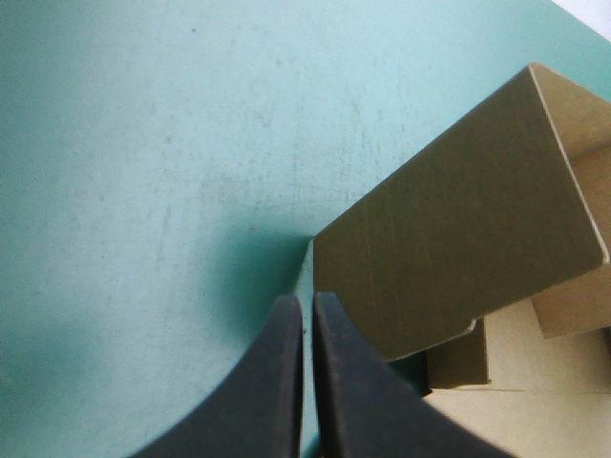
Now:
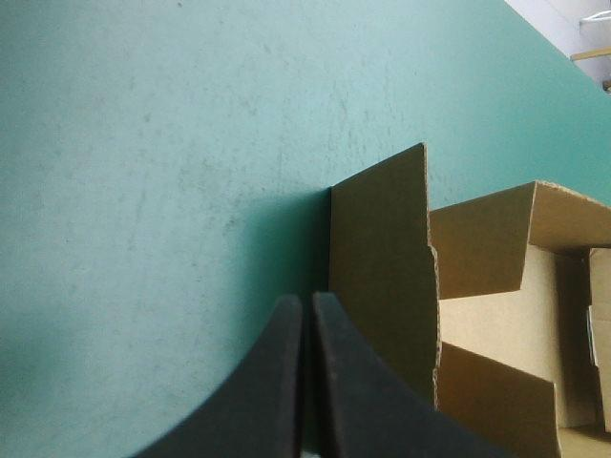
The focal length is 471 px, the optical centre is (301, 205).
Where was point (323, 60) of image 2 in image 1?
[334, 66]
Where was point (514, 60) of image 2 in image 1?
[537, 43]
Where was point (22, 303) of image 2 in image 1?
[67, 314]
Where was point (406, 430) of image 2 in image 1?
on the gripper
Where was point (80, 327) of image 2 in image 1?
[119, 333]
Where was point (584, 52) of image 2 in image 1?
out of view
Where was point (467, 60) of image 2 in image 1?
[485, 48]
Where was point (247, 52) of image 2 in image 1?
[259, 66]
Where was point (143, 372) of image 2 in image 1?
[176, 370]
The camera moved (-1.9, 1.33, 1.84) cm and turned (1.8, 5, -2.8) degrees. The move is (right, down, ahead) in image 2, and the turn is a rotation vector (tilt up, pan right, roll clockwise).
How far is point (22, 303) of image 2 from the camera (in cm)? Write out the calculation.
Match in image 1: (67, 314)
Lens distortion: small
Without the rotation = (67, 314) rotated by (-1.8, -5, 2.8) degrees = (5, 322)
Parallax in y = 322 - 303 = 19 px
Pixels from centre = 322 - 205 = 117 px
Depth = (focal length · move down - pixels from centre · move ahead) / parallax = (471 · 1.33 - 117 · 1.84) / 19 = (626.43 - 215.28) / 19 = 411.15 / 19 = 21.6 cm
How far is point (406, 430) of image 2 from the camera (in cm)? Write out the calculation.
Match in image 1: it moves with the camera, so can't triangulate
Depth by eye ≈ 6.3 cm
